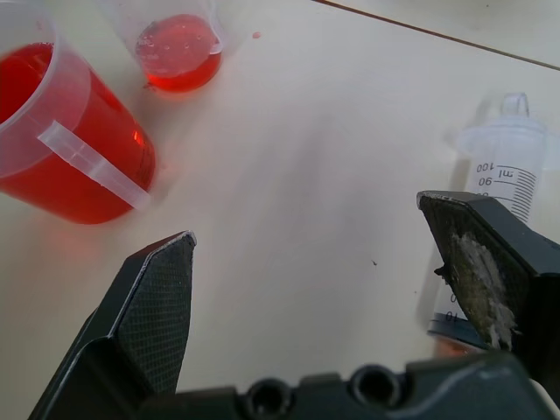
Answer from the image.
which one is more distant pixel (181, 357) or pixel (102, 119) Answer: pixel (102, 119)
need distance pixel (180, 335) to pixel (393, 262) Answer: 14.6 cm
Report the point-to-point distance between pixel (502, 295) and pixel (177, 323). Answer: 6.8 cm
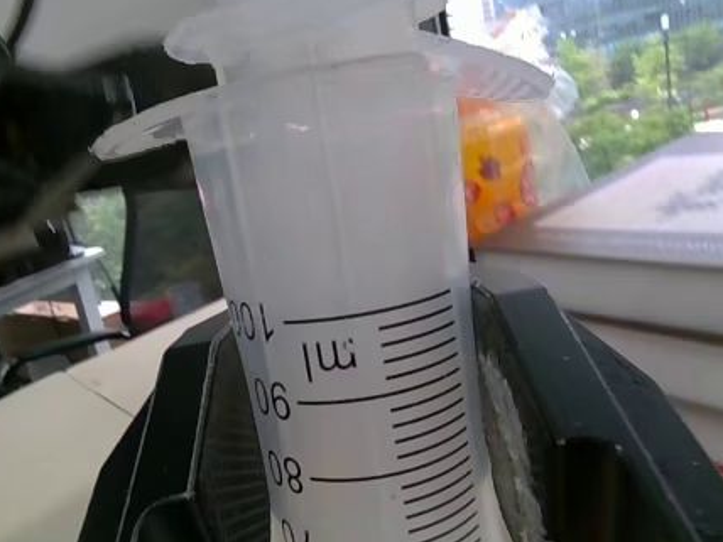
need distance pixel (298, 385) to pixel (303, 509) Answer: 1.8 cm
Report the point-to-point distance between pixel (245, 368) and pixel (441, 443). Answer: 2.7 cm
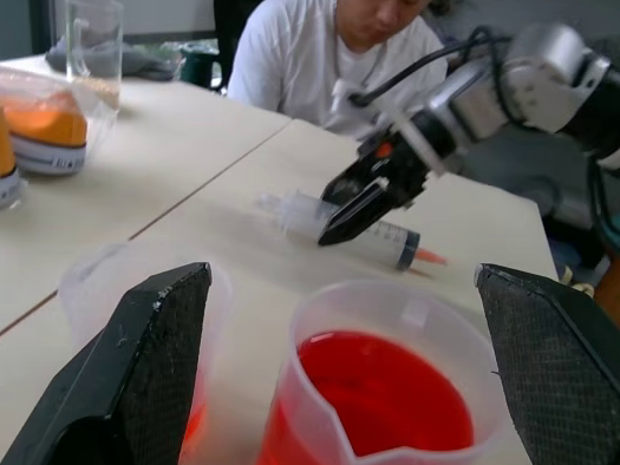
need distance pixel (119, 223) to pixel (268, 107) Answer: 66.4 cm
Report the point-to-point distance between pixel (438, 367) and pixel (219, 172). Answer: 35.9 cm
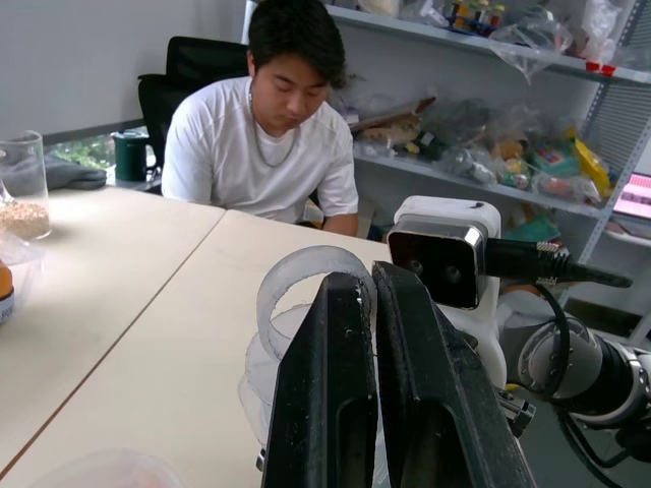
need distance pixel (600, 207) to pixel (415, 222) Answer: 158.9 cm
Report the point-to-point distance between pixel (284, 17) and pixel (354, 202). Answer: 49.2 cm
